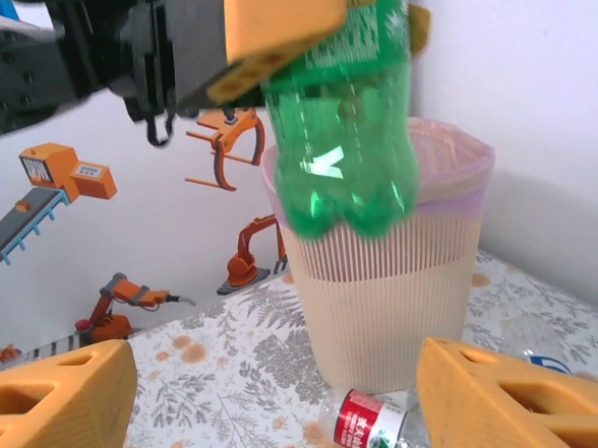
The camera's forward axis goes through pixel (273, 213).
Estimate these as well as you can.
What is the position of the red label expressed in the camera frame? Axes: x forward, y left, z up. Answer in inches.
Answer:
[17.2, -3.7, -8.5]
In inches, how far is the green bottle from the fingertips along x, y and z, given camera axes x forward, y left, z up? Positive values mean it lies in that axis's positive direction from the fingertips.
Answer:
[2.0, -0.9, 2.9]
